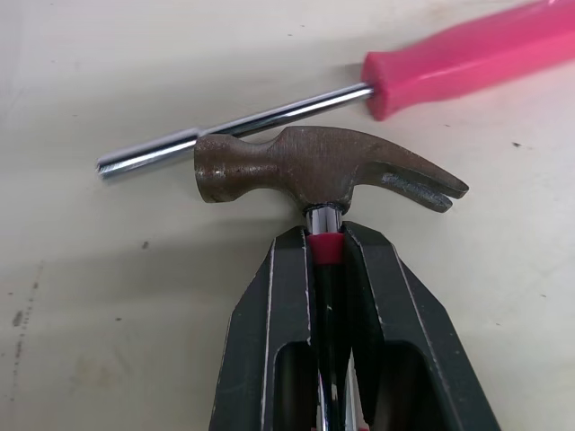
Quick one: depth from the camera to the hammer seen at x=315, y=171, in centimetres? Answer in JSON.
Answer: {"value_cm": 9.5}
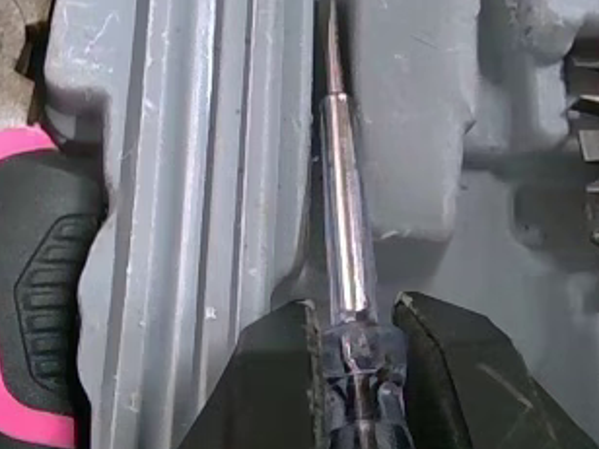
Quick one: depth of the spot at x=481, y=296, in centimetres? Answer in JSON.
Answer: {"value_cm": 12.5}
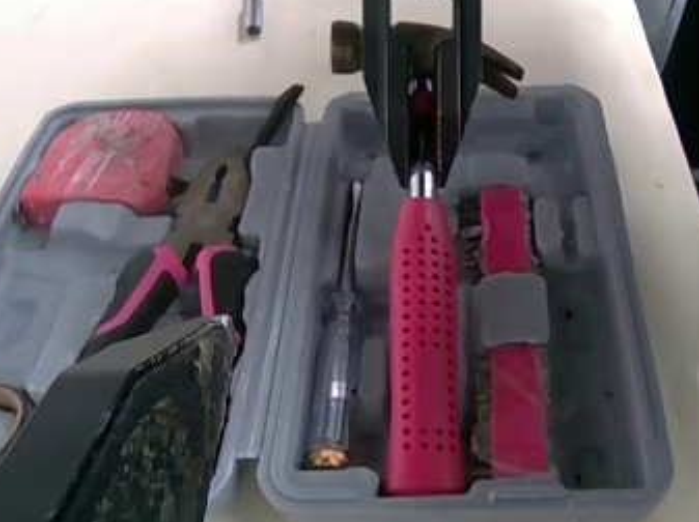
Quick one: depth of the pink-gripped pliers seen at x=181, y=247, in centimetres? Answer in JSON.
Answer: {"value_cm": 31.6}
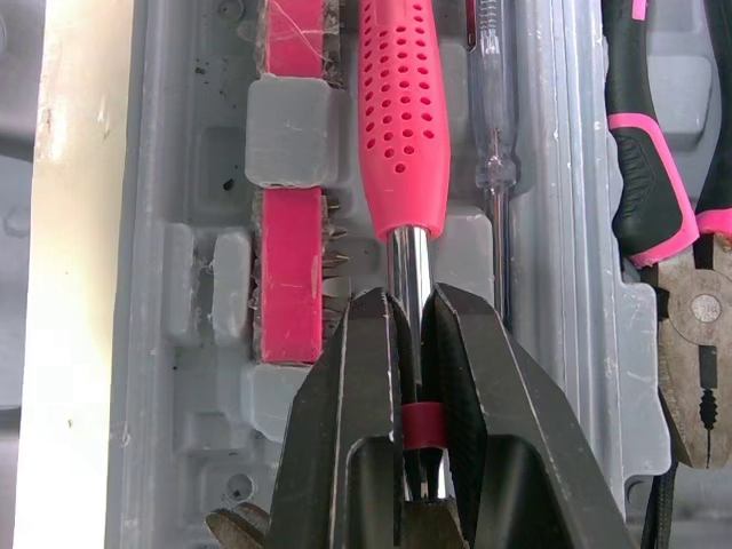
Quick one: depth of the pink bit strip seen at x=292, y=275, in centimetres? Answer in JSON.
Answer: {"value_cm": 12.0}
